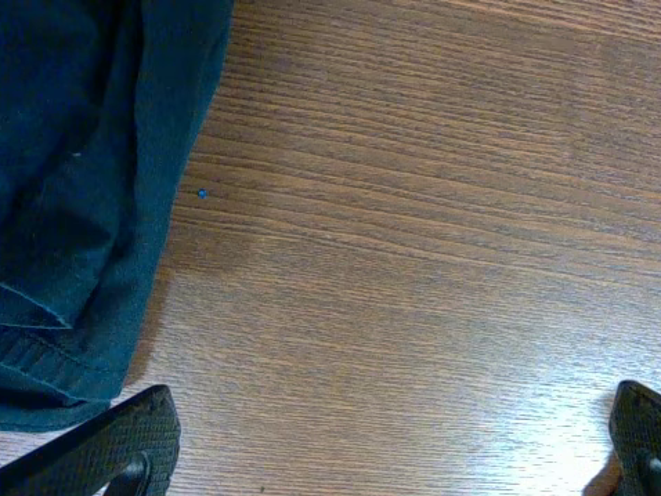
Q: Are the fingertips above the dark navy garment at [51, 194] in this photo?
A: No.
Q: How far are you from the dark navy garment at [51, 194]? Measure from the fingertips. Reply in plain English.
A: Something like 0.122 m.
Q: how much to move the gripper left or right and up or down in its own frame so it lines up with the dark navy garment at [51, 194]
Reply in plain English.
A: Shift 0.104 m to the left and 0.028 m up.
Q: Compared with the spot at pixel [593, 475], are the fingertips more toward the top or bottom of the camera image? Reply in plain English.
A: The fingertips are closer to the top edge than the spot at pixel [593, 475].
